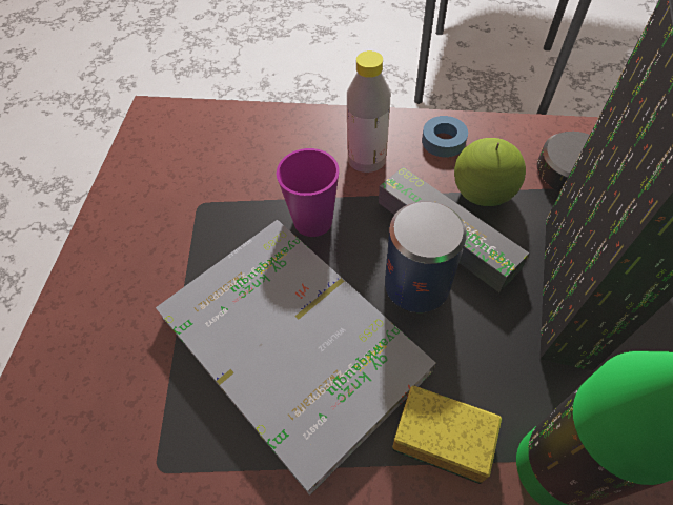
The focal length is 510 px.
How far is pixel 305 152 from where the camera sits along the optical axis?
0.584m

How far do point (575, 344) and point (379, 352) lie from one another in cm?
18.8

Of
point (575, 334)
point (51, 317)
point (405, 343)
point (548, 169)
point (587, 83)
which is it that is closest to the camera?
point (575, 334)

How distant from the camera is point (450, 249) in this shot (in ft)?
1.572

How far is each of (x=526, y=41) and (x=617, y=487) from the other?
5.911 ft

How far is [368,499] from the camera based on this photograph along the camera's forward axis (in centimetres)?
46.5

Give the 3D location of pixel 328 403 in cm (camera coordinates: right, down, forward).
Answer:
(-0.8, 14.4, 48.9)

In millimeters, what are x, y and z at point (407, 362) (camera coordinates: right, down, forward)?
(71, 109, 509)

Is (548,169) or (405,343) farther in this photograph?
(548,169)

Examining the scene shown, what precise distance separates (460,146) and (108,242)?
0.467 m

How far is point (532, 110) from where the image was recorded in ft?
5.338

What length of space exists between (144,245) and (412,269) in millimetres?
338

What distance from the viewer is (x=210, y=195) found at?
2.196ft

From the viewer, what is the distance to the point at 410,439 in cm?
45.7

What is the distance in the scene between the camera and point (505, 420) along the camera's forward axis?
500mm

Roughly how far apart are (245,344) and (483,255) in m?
0.274

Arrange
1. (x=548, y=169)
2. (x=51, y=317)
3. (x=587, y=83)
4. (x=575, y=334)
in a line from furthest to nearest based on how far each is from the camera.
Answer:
(x=587, y=83)
(x=548, y=169)
(x=51, y=317)
(x=575, y=334)

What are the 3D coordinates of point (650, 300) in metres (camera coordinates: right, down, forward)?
(0.246, 0.038, 0.402)

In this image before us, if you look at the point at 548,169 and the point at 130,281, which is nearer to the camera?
the point at 130,281

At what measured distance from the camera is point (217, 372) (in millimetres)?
509

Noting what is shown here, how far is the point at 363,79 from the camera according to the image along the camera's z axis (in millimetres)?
576

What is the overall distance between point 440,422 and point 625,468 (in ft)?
0.561
